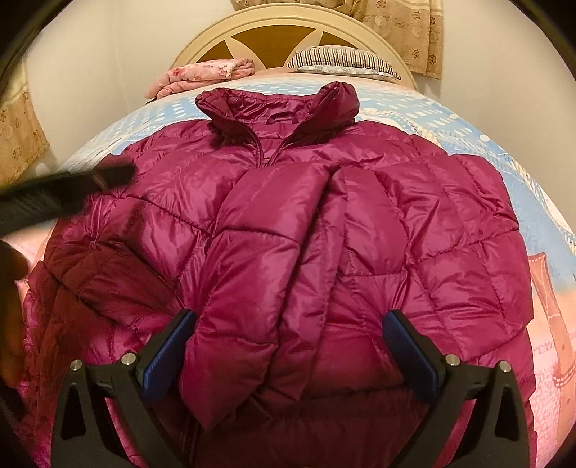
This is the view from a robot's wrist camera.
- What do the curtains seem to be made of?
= Fabric
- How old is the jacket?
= I can't tell the jacket's age from a photo.
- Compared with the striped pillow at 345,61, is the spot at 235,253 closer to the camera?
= Yes
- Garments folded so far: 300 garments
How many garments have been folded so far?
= 300 garments
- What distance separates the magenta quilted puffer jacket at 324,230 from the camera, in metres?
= 0.108
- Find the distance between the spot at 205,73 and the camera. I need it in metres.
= 0.769
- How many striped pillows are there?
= One
